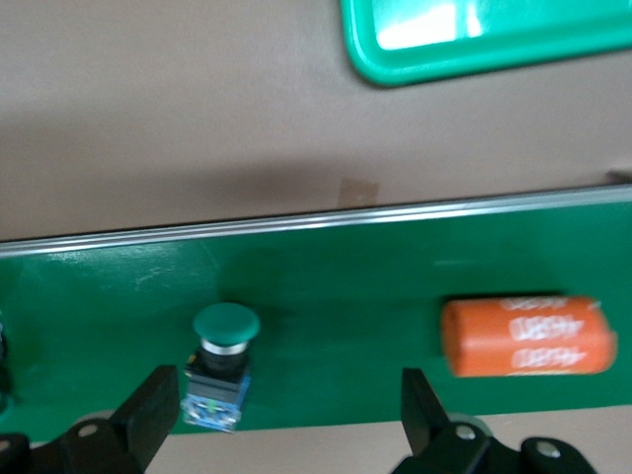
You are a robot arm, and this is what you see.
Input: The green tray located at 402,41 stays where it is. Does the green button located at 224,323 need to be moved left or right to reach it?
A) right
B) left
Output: A
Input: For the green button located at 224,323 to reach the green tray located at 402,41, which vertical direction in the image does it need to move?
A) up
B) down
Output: A
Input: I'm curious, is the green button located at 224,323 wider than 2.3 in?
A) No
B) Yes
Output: A
